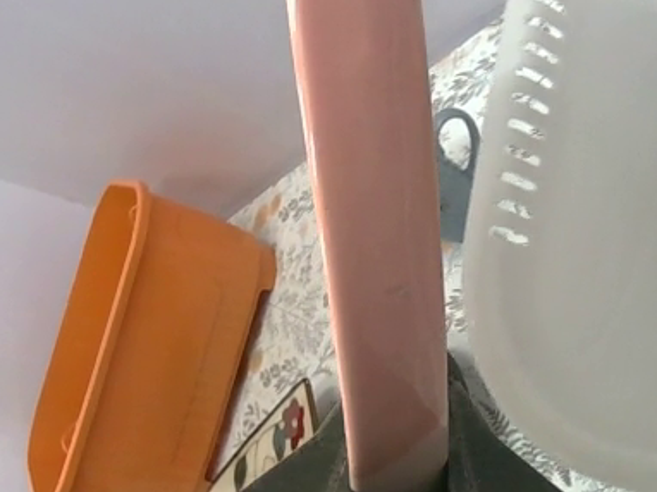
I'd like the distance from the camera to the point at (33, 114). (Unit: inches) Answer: ~31.8 in
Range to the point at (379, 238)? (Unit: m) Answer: ~0.079 m
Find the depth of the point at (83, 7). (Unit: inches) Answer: ~24.8 in
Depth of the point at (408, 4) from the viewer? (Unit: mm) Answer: ~75 mm
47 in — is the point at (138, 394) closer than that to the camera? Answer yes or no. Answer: yes
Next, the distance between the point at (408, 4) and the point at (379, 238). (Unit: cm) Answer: ~2.6 cm
